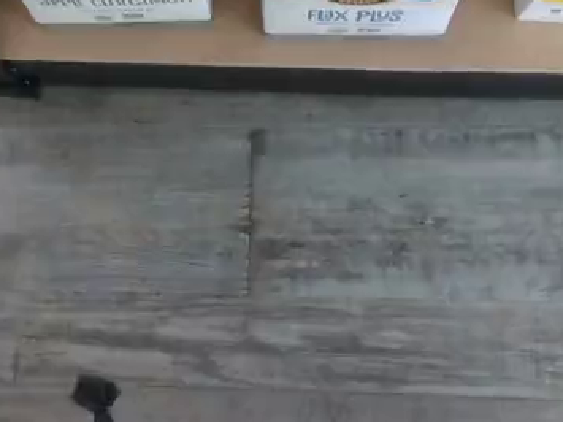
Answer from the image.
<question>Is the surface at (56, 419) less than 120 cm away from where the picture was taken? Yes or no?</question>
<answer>yes</answer>
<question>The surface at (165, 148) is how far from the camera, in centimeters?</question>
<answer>74.4 cm</answer>
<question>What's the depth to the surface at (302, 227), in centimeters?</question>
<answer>73.3 cm</answer>
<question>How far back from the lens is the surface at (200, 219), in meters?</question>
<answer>0.735 m</answer>
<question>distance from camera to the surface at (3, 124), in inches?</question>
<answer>29.5 in</answer>
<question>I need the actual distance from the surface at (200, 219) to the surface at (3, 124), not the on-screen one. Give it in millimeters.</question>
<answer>175 mm</answer>
